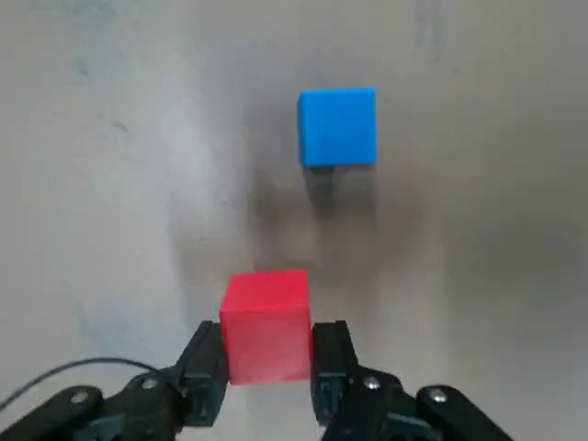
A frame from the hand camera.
- I'm wondering how far the point at (83, 59) is from the point at (390, 197). Report lengths in centimeters.
- Approximately 18.3 centimeters.
- Say how far the point at (521, 22) is from the point at (528, 379). Report lengths in centimeters.
- Approximately 22.2 centimeters.
- I want to know how far the point at (153, 111) is from the point at (192, 390). Report lengths in centimeters.
- Approximately 14.8 centimeters.
- Camera distance of the point at (528, 379), in centimeters?
- Approximately 23.4 centimeters.
